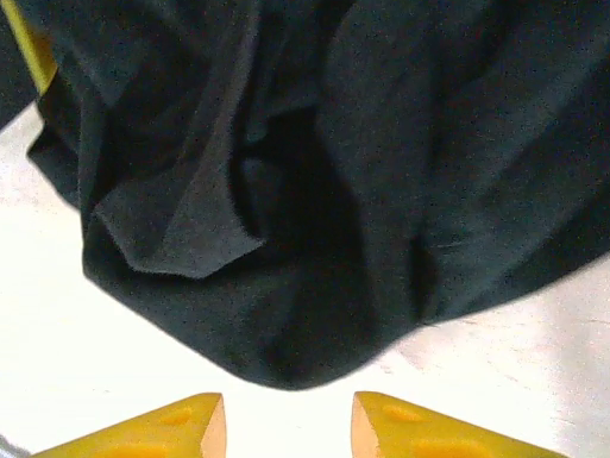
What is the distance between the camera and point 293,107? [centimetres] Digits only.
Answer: 16.2
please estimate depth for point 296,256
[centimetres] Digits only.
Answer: 16.2
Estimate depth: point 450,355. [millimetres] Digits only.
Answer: 174
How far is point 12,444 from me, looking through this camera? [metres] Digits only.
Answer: 0.272
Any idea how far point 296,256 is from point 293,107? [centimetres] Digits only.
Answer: 5.1
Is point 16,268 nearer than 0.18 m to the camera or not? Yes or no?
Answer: no
